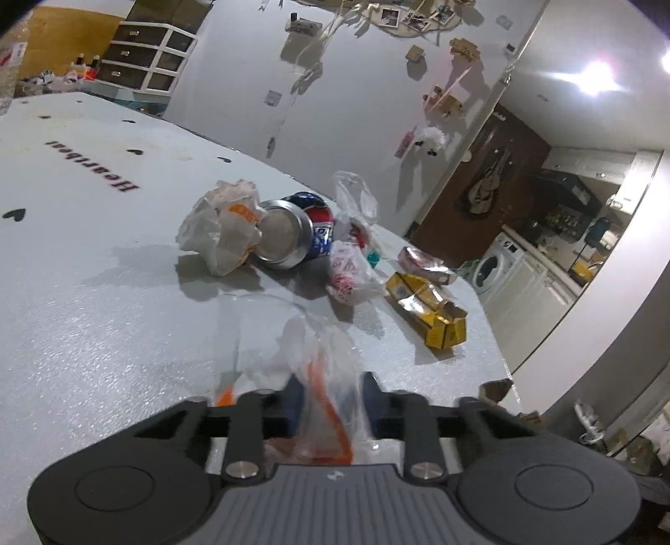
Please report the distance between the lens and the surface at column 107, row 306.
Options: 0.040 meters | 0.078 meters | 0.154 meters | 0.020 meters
0.154 meters
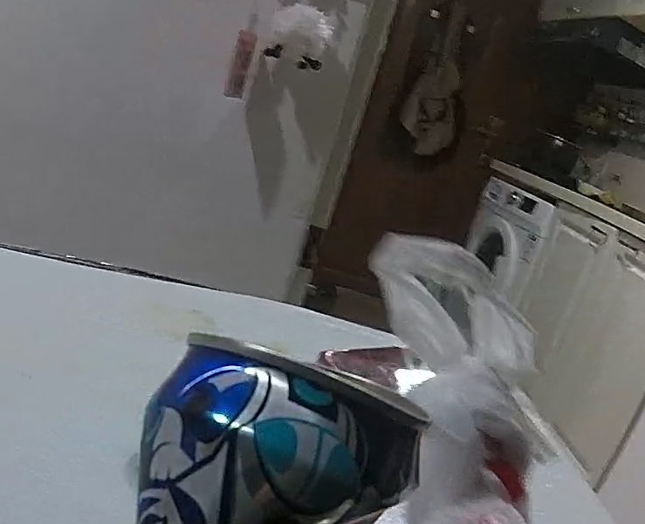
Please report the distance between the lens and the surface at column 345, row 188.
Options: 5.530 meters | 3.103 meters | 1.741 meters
3.103 meters
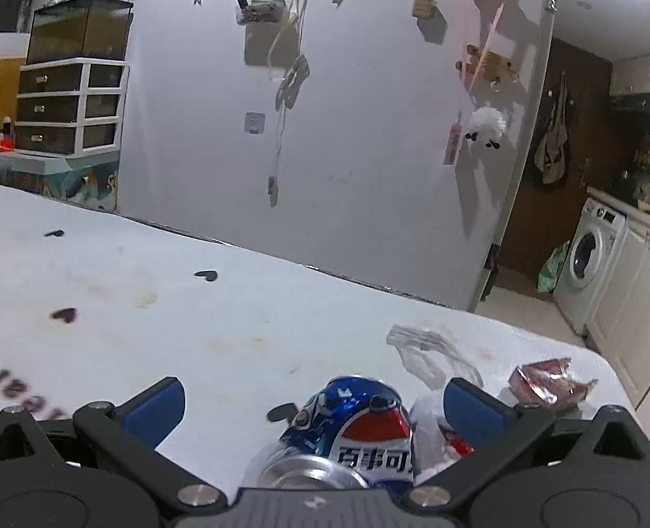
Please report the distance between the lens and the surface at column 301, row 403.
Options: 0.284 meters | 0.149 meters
0.284 meters
